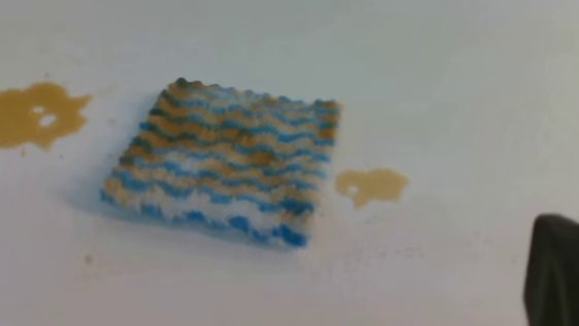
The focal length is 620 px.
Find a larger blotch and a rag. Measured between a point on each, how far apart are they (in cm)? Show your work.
Larger blotch: at (40, 115), depth ≈ 34.7 cm
Rag: at (225, 159), depth ≈ 33.0 cm
Difference in the image plane ≈ 10.6 cm
Depth difference = 34.7 - 33.0 = 1.7 cm
Distance = √(difference in the image plane² + depth difference²) = √(10.6² + 1.7²) = 10.7 cm
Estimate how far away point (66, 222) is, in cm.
29.3
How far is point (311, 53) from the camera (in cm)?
42.8
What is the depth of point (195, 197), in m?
0.306
